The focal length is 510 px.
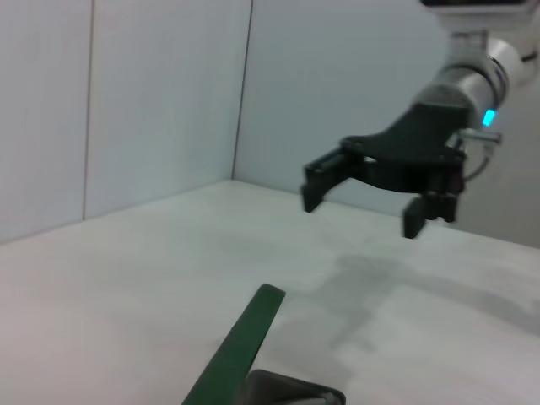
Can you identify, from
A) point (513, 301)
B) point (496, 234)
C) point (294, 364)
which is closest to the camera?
point (294, 364)

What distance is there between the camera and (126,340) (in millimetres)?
389

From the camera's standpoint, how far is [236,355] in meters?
0.244

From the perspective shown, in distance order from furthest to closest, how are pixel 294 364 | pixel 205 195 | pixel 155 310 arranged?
pixel 205 195
pixel 155 310
pixel 294 364

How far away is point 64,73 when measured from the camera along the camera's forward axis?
547 millimetres

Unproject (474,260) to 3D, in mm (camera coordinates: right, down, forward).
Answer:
(281, 74, 694)

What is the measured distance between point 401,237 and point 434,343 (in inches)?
12.42

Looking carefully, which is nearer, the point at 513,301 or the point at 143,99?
the point at 513,301

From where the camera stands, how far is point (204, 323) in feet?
1.409

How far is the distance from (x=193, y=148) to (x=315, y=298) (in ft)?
1.321

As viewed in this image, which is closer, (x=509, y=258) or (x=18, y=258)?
(x=18, y=258)

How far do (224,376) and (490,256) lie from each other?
59.9 centimetres

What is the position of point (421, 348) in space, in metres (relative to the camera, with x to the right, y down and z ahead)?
(0.133, 0.122, 0.439)

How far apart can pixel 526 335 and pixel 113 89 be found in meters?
0.519

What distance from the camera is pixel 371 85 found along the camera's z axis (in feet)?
2.790

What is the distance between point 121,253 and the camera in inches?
21.63

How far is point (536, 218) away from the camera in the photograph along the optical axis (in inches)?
72.53

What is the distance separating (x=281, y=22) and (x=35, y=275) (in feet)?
2.013

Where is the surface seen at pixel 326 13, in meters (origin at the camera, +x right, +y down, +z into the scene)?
(0.103, -0.318, 0.858)

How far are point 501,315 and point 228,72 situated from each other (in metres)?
0.573

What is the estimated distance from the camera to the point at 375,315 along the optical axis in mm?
488

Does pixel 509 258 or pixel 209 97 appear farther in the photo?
pixel 209 97

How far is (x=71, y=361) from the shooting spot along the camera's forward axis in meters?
0.355
